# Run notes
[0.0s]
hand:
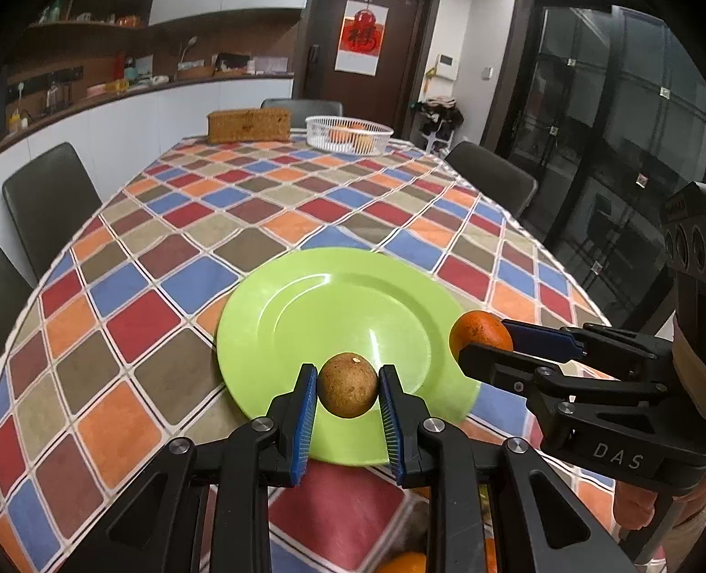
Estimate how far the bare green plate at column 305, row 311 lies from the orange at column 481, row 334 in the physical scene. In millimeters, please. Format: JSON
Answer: {"answer_mm": 155}
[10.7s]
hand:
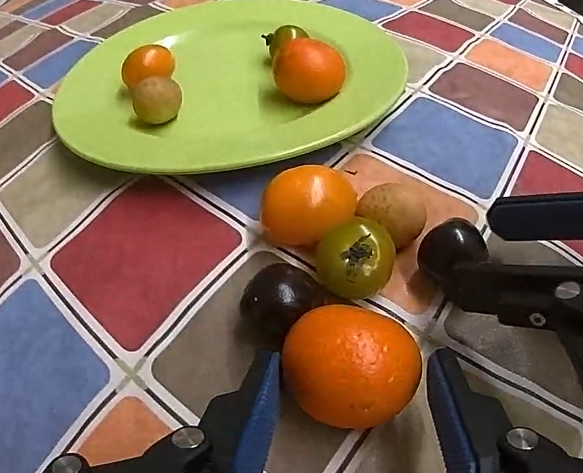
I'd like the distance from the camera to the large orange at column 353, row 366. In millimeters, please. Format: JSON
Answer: {"answer_mm": 105}
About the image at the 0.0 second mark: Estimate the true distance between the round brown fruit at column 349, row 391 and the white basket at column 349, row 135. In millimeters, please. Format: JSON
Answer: {"answer_mm": 738}
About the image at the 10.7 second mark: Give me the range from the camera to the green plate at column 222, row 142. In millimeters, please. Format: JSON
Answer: {"answer_mm": 194}
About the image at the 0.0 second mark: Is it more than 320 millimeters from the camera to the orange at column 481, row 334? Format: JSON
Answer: {"answer": false}
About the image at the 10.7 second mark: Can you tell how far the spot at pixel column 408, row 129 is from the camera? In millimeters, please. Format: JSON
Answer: {"answer_mm": 224}
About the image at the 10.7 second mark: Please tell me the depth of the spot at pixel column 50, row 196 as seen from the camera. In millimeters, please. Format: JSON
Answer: {"answer_mm": 197}
